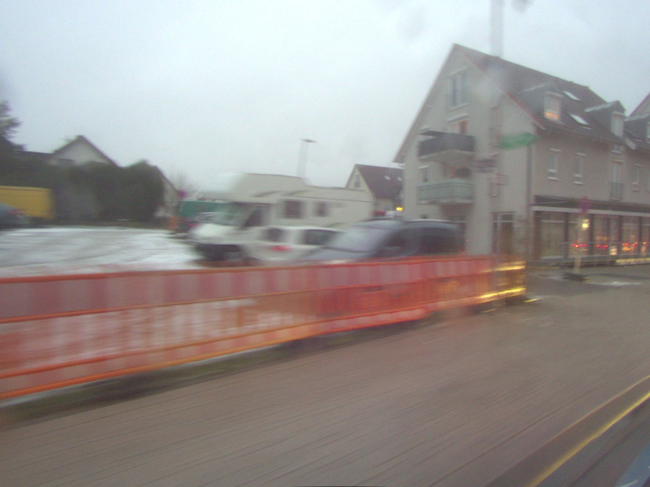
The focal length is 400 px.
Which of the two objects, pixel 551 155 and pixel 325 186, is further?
pixel 551 155

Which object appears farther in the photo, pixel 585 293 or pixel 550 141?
pixel 550 141

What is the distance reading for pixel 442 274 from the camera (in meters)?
7.31

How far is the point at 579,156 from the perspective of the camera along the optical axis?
21.9 meters

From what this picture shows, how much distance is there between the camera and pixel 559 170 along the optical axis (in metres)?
21.2

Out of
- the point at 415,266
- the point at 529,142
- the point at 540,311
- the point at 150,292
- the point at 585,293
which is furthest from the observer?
the point at 529,142

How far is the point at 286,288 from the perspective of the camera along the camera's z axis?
4908 mm

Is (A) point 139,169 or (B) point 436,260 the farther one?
(A) point 139,169

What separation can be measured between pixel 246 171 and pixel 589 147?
20033 mm

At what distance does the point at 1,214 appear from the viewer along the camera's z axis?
19.1m

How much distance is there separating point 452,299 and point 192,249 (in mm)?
8523

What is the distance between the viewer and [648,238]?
25.9m

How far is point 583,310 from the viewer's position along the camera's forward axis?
8181 millimetres

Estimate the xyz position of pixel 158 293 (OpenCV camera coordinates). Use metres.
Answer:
(-1.56, 0.45, 3.86)

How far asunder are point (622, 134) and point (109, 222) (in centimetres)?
3315

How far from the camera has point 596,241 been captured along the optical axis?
22613 millimetres

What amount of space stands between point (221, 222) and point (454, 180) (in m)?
15.3

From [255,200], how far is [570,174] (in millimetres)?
18224

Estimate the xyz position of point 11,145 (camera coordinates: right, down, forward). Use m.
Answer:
(-30.08, -9.12, 40.04)

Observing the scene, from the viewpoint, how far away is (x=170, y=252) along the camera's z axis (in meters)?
14.9

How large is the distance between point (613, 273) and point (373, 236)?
41.8ft

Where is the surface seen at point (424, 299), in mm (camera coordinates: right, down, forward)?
(1628, 875, 6499)

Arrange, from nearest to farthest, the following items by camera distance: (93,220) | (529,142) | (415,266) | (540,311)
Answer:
(415,266)
(540,311)
(529,142)
(93,220)
